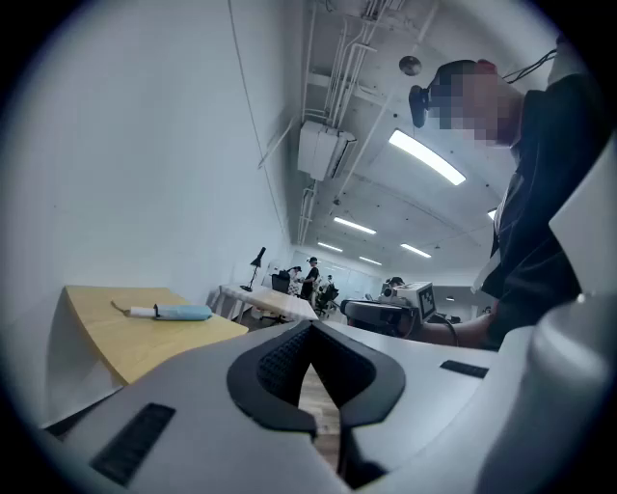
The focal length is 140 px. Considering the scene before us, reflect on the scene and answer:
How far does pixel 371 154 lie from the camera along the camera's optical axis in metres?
2.215

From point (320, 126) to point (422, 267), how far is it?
5706 millimetres

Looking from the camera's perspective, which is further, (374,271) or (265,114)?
(374,271)

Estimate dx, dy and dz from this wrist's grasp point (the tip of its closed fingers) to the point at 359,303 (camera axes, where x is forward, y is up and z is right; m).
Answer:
(0.102, -0.034, 0.070)

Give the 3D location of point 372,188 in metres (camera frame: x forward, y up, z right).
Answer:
(3.112, 1.372, 1.487)

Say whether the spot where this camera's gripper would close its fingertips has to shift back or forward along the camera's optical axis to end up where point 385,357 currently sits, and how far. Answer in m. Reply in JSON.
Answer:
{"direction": "back", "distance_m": 0.058}

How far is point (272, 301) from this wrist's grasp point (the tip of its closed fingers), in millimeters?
1431

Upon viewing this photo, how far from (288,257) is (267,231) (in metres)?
2.442

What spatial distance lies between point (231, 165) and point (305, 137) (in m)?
1.255

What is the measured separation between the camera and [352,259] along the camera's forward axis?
501.2 cm

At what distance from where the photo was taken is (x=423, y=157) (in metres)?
1.349

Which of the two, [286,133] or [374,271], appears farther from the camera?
[374,271]

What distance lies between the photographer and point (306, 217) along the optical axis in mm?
3983

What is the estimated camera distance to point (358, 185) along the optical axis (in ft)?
10.428

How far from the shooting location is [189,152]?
57.3 centimetres

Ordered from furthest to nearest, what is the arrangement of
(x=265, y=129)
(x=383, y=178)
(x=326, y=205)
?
1. (x=326, y=205)
2. (x=383, y=178)
3. (x=265, y=129)

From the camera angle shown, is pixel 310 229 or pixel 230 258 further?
pixel 310 229

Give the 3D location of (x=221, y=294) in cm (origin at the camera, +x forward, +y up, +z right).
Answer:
(121.3, -44.5, -82.0)

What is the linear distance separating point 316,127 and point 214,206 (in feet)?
5.489

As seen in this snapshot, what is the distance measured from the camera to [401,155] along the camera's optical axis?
1.983m

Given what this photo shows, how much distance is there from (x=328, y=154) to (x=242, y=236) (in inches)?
64.86

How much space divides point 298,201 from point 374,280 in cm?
374.4

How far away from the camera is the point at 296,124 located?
69.91 inches

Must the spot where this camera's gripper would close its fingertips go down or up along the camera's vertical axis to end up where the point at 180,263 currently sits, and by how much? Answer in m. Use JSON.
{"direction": "down", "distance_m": 0.057}

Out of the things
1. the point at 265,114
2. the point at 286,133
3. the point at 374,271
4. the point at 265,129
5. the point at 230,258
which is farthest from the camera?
the point at 374,271

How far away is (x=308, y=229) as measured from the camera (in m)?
5.061

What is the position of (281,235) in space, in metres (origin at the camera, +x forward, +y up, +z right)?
(3.887, 0.309, -0.725)
